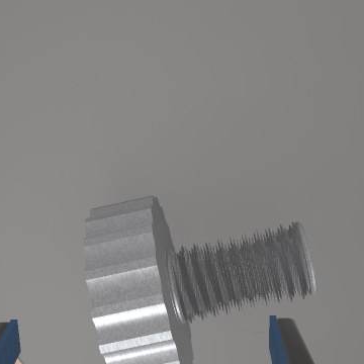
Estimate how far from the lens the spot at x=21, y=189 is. I'd say 167mm.
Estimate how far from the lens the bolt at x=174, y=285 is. I'd say 146mm.
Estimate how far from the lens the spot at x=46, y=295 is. I'd say 184mm.
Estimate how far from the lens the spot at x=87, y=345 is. I'd say 194mm.
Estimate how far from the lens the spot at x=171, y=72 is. I'd say 153mm.
